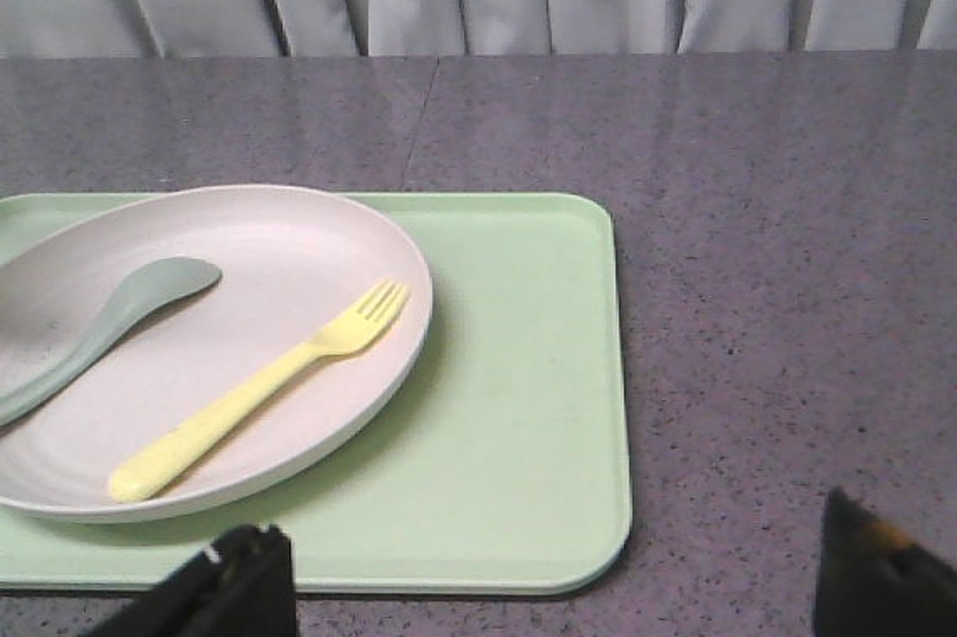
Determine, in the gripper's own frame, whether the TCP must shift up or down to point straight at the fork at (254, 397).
down
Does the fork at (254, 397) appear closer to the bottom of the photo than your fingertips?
no
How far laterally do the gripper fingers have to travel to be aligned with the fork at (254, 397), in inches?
left 5.1 in
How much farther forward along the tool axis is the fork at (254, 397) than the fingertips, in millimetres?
243 mm
